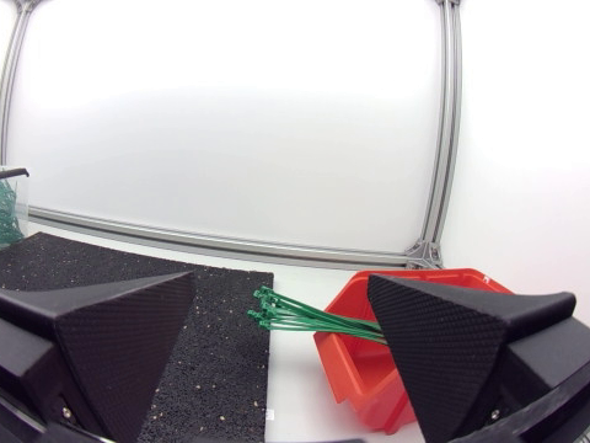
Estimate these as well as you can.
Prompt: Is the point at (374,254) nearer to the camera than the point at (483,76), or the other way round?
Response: The point at (483,76)

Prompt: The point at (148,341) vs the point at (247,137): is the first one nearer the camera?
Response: Yes

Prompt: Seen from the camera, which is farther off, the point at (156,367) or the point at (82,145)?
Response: The point at (82,145)

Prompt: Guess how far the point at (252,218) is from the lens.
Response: 0.631 m

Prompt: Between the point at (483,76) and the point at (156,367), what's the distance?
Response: 0.670 m

